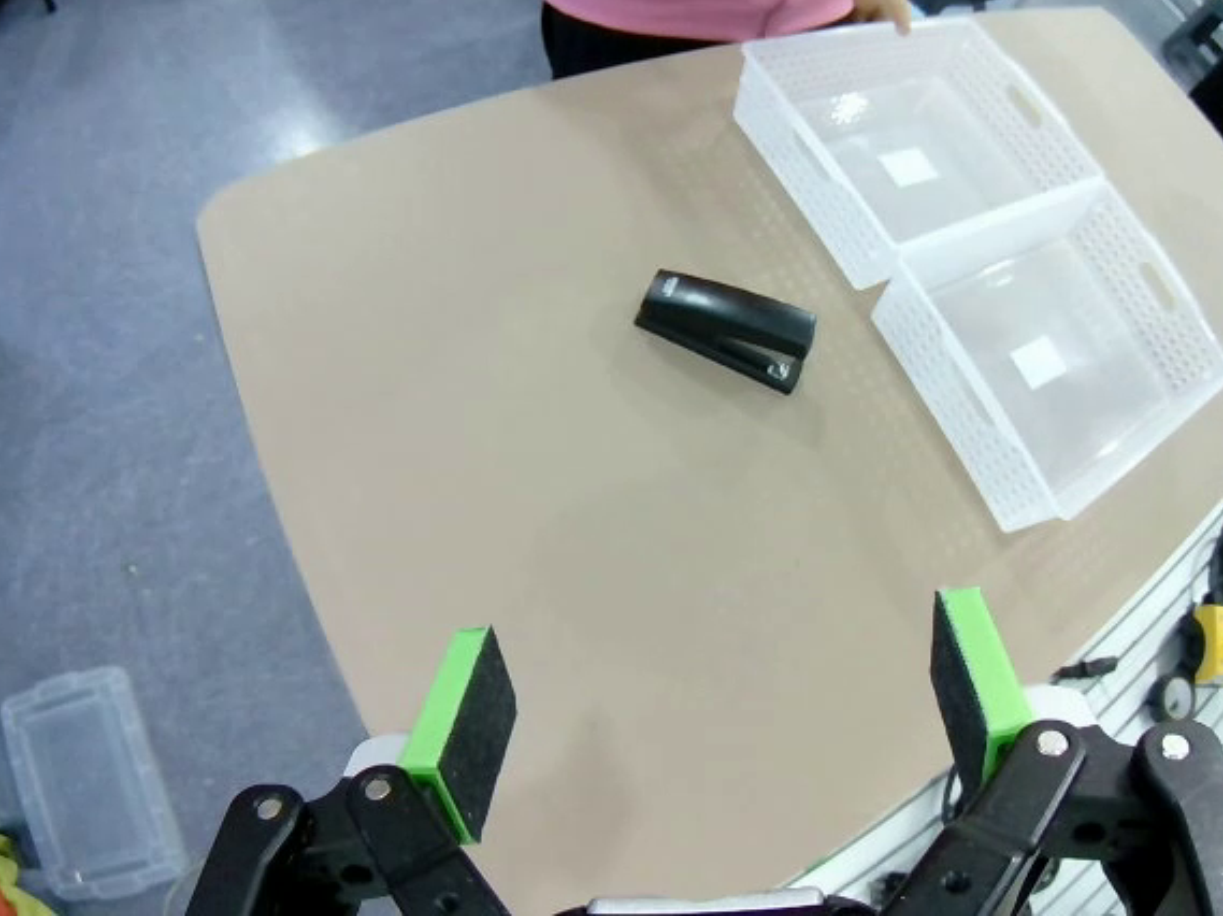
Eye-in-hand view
Please report the distance between the lens and the stapler. Use centimetres.
50.0 cm.

How big is the stapler along its longest side? Use centimetres.
11.0 cm.

